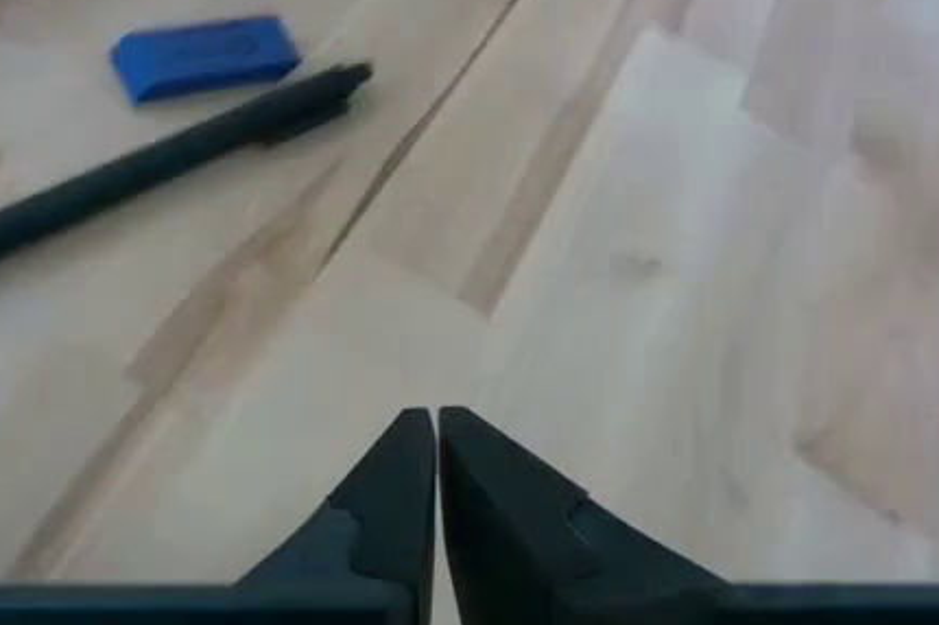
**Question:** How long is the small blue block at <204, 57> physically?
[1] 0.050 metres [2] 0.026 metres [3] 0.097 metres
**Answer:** 1

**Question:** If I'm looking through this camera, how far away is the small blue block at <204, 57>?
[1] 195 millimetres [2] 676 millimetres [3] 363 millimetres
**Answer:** 1

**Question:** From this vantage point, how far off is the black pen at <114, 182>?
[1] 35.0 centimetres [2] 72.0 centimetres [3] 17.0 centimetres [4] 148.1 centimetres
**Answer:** 3

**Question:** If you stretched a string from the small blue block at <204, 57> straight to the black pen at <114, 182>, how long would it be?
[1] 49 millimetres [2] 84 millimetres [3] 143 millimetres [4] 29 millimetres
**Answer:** 1

